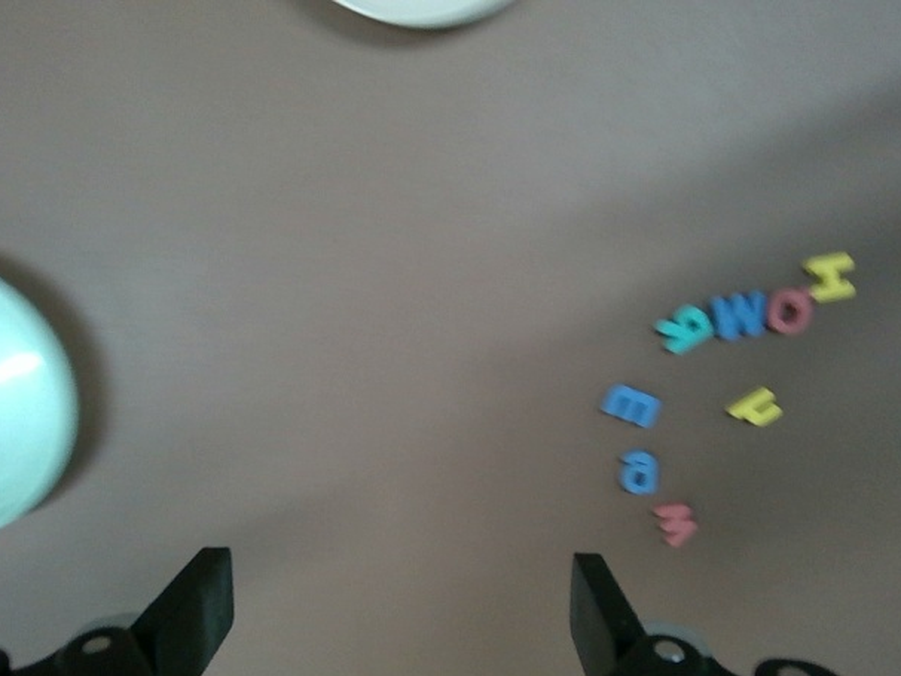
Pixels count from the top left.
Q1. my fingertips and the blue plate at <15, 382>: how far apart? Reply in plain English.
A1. The gap between the jaw tips and the blue plate at <15, 382> is about 36.4 cm.

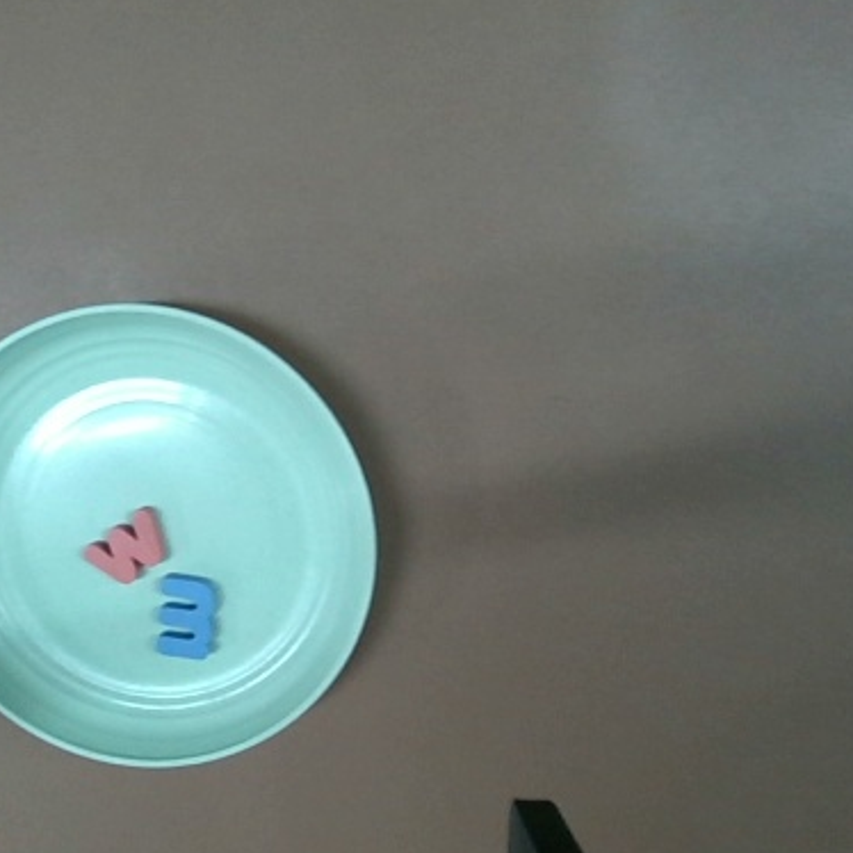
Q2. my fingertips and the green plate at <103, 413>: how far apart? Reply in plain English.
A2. The gap between the jaw tips and the green plate at <103, 413> is about 25.1 cm.

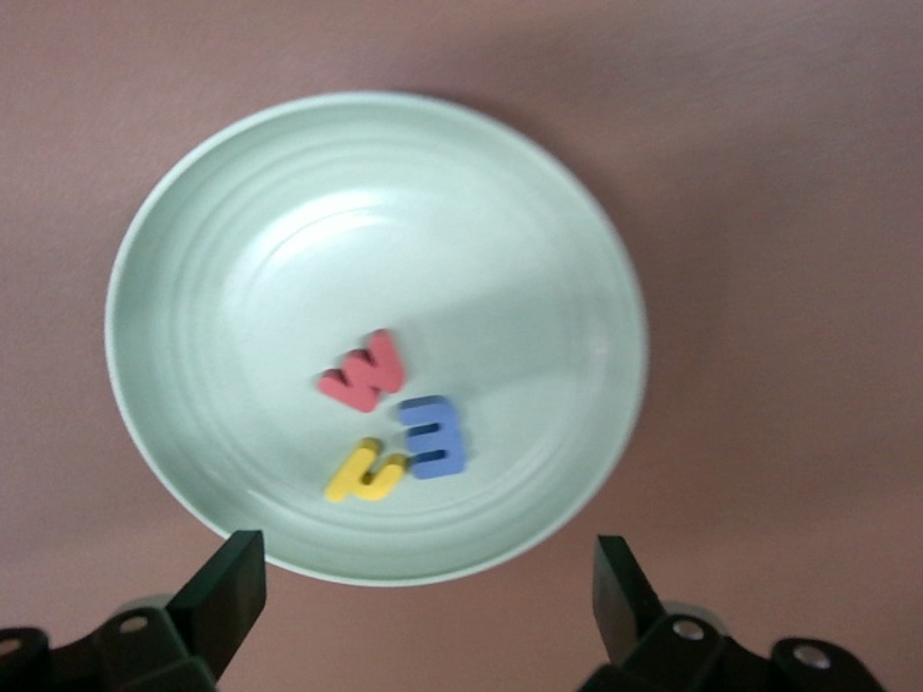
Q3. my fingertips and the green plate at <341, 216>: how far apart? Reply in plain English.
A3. The gap between the jaw tips and the green plate at <341, 216> is about 12.7 cm.

